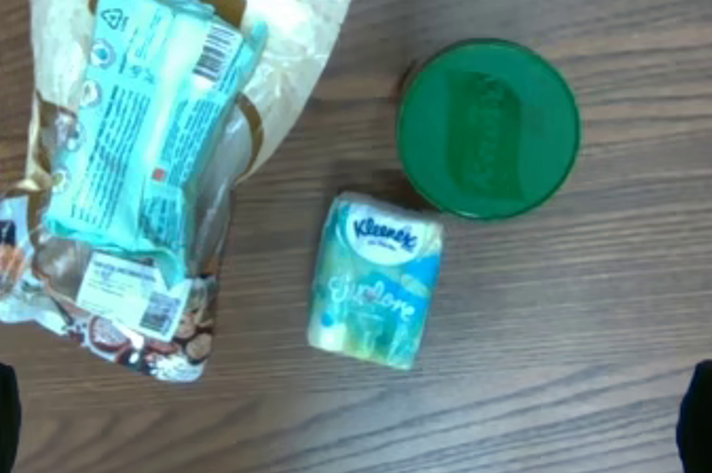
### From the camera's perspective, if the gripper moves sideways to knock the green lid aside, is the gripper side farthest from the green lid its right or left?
left

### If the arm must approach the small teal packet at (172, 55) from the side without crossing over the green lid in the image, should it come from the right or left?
left

